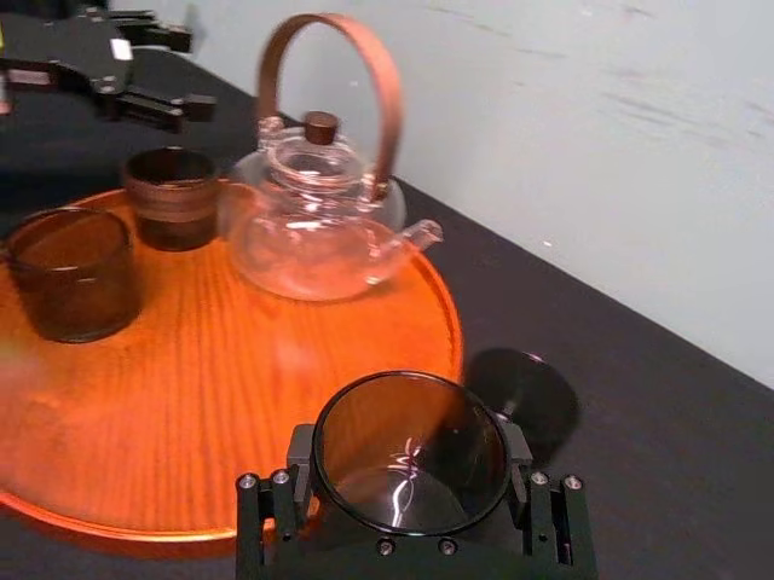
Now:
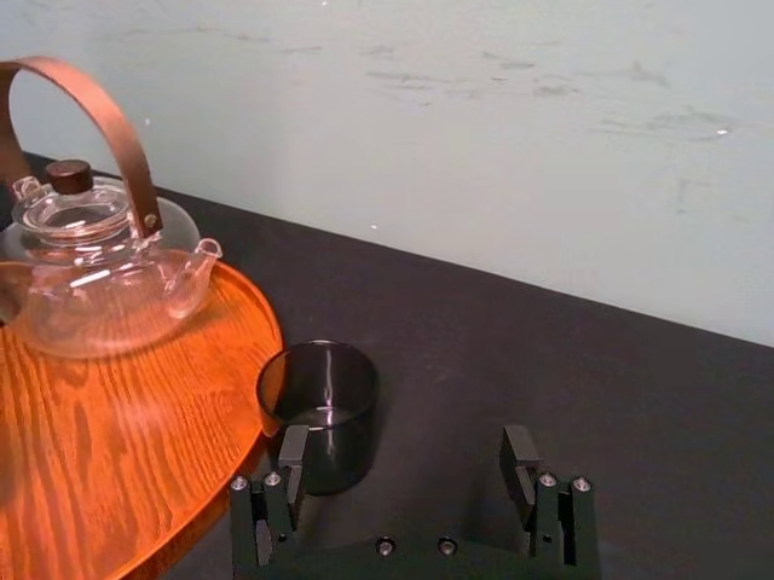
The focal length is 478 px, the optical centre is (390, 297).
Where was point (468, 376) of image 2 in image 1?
[633, 426]
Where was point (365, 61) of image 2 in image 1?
[607, 80]
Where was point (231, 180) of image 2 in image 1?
[416, 159]
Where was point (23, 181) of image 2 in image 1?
[271, 120]
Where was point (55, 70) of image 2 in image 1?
[357, 32]
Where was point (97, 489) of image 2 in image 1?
[285, 422]
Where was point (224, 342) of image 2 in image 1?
[400, 317]
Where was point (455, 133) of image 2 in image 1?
[679, 177]
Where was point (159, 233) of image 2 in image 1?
[381, 202]
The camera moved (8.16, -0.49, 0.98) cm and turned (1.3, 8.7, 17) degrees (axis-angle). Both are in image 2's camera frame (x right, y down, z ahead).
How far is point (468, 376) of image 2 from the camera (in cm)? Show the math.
Match in image 1: (633, 426)
Lens distortion: small
Without the rotation = (633, 426) rotated by (-1.3, -8.7, -17) degrees = (576, 367)
Shift in x = 576 − 468 = 108 px
Pixels from centre = 576 − 390 = 186 px
Depth = (focal length × move right − pixels from centre × move ahead) / shift = (478 × 8.16 − 186 × 0.98) / 108 = (3900.48 − 182.28) / 108 = 3718.2 / 108 = 34.4 cm
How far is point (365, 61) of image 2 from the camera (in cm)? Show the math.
Match in image 1: (607, 80)
Lens distortion: small
Without the rotation = (607, 80) rotated by (-1.3, -8.7, -17) degrees = (458, 62)
Shift in x = 458 − 365 = 93 px
Pixels from centre = 458 − 390 = 68 px
Depth = (focal length × move right − pixels from centre × move ahead) / shift = (478 × 8.16 − 68 × 0.98) / 93 = (3900.48 − 66.64) / 93 = 3833.84 / 93 = 41.2 cm
